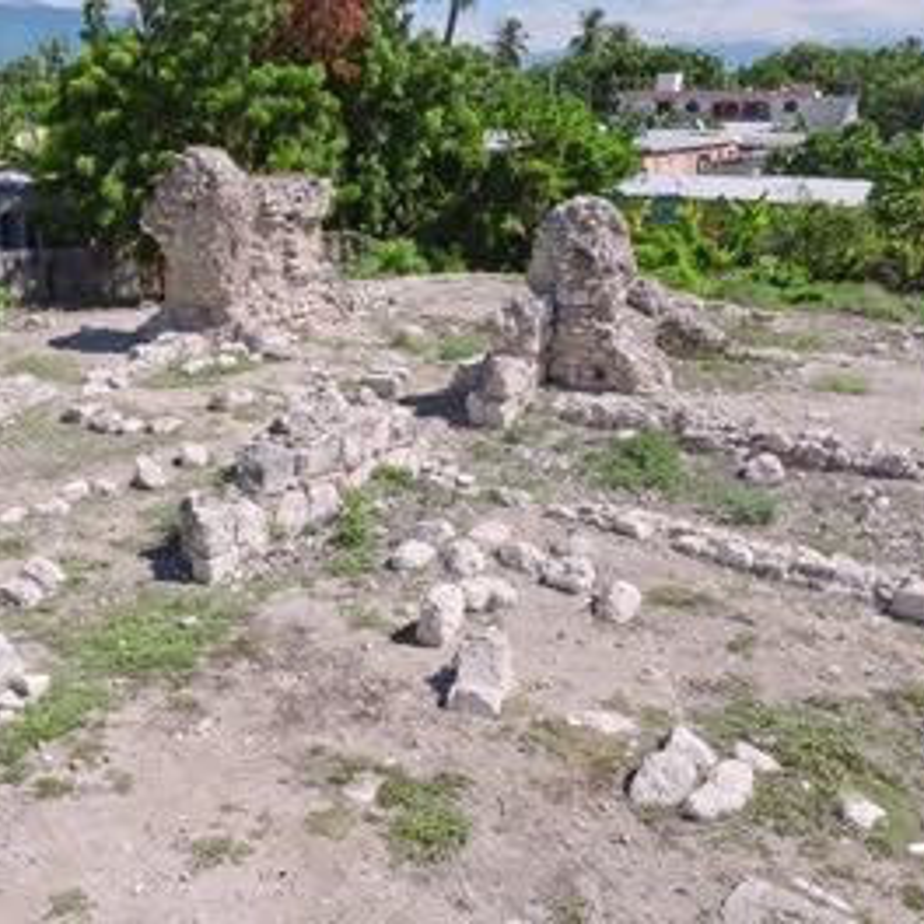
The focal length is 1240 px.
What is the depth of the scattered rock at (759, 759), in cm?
762.5
